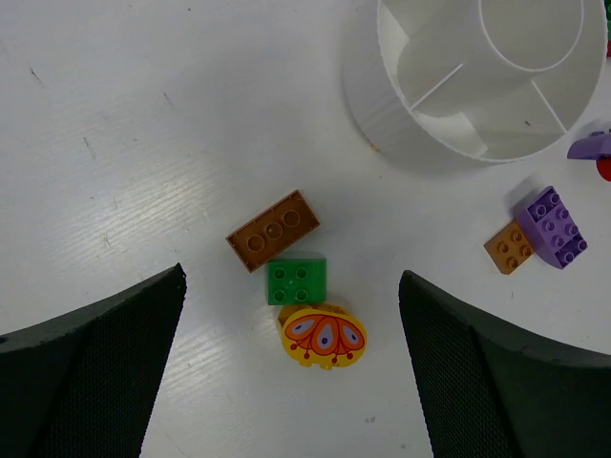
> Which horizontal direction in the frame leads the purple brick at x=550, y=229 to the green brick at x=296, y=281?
left
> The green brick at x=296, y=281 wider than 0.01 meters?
yes
